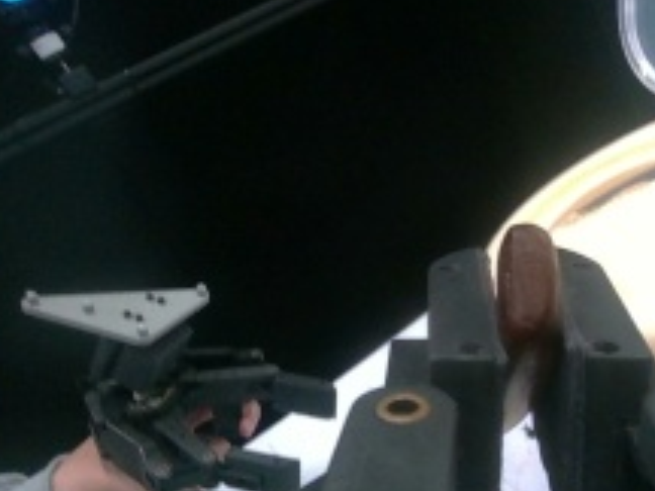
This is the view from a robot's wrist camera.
Question: Please report the distance between the lens and pixel (204, 259). Reply in plain English.
Answer: Roughly 120.9 centimetres from the viewpoint.

Question: Work out how far pixel (219, 340) is from the camera's viewpoint. Reply in plain English.
Answer: 122.3 centimetres, roughly.

Question: Given pixel (568, 401) and pixel (156, 243), return the one closer to the camera. Reply in plain English.
Answer: Pixel (568, 401) sits closer.

Question: How big is the depth gap between pixel (74, 401) and pixel (319, 401)? Reply in plain English.
Answer: Estimated 74.4 centimetres.

Question: How far away does pixel (19, 307) sit from the point where this was shot? Reply in plain English.
Answer: It's roughly 112.4 centimetres from the lens.

